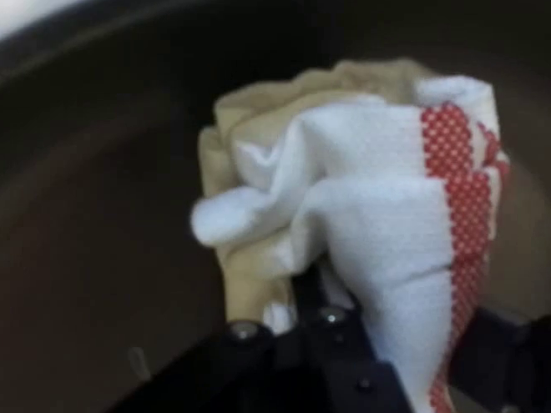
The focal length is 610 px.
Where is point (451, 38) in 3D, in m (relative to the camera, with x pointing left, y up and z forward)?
(-0.048, 0.046, 0.170)

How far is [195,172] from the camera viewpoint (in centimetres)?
17.5

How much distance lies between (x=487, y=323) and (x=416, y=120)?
45 mm

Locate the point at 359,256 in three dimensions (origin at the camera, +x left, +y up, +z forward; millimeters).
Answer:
(-18, -11, 131)

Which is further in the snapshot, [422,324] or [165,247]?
[165,247]

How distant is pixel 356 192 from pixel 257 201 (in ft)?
0.078

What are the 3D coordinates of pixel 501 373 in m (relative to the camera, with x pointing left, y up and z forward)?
(-0.038, -0.028, 0.103)

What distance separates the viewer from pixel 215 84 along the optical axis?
161mm

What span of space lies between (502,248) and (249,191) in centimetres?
11.9

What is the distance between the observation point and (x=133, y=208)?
0.571 feet

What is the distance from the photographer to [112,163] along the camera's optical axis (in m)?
0.166

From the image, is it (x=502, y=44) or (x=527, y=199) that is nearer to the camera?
(x=502, y=44)

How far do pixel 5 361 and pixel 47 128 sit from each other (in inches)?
3.11

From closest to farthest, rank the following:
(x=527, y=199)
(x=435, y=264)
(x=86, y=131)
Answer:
(x=435, y=264) → (x=86, y=131) → (x=527, y=199)

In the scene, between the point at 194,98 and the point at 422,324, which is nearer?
the point at 422,324

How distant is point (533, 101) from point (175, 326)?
132 mm

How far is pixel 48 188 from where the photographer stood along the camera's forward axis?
0.163 meters

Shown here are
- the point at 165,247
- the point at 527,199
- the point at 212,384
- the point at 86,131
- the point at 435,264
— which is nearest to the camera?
the point at 212,384

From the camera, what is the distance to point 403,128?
0.127 metres

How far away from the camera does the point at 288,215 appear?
0.141m

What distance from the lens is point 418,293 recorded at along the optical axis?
0.129 meters

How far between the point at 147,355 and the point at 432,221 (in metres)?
0.110

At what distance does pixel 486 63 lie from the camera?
18.0cm
